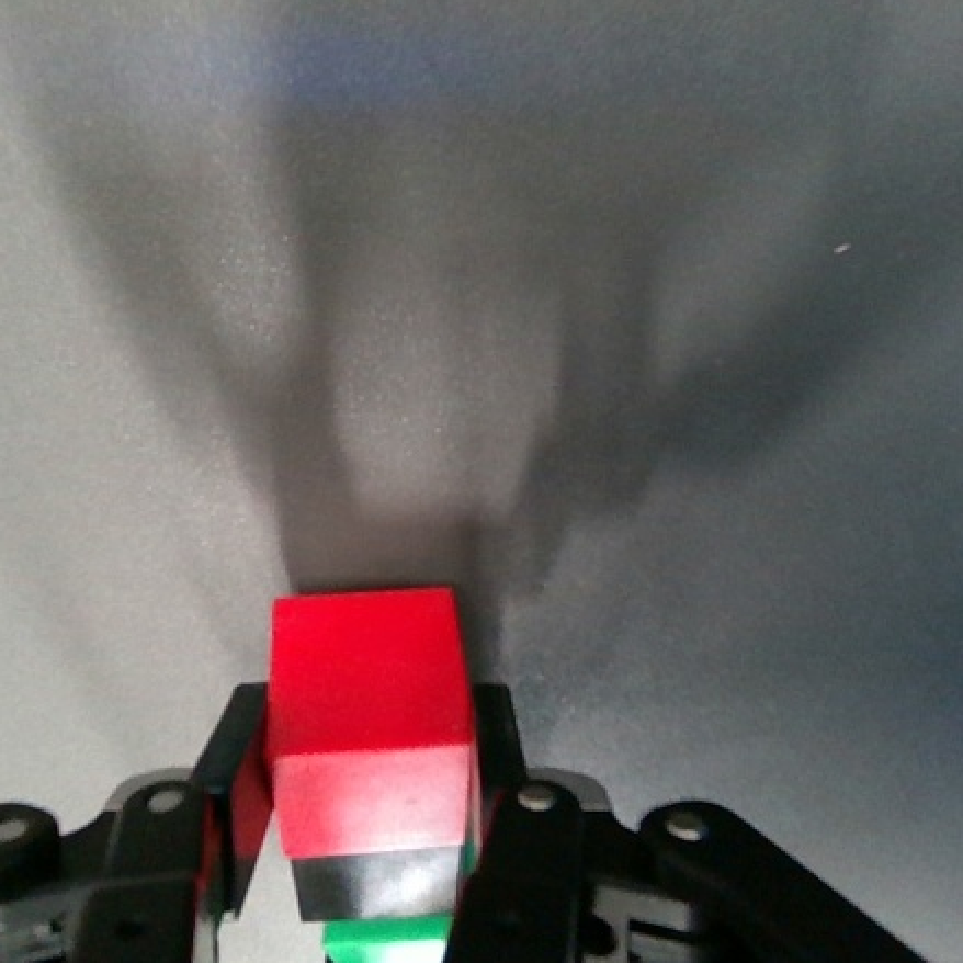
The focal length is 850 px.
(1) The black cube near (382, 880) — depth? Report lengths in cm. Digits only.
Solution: 18.1
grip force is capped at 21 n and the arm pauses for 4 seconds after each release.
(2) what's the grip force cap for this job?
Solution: the grip force is capped at 21 n.
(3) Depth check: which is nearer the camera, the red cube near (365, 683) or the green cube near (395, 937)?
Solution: red cube
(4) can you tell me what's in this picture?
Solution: a black gripper is holding a red block, with a black one and a green one visible below it, over a plain grey surface with blurry shadows.
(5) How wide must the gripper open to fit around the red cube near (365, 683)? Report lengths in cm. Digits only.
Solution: 3.4
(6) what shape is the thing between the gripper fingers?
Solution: it looks like a cube with flat sides and straight edges.
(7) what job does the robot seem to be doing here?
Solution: stacking colored blocks
